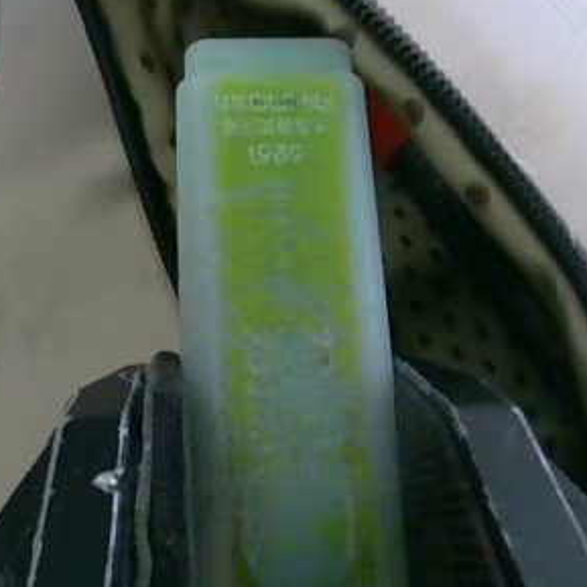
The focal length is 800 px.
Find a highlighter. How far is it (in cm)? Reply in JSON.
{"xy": [285, 421], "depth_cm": 8.8}
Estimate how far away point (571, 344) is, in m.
0.102
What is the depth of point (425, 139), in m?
0.114
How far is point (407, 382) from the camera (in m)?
0.088
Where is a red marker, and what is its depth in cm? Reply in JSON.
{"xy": [382, 126], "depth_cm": 11.7}
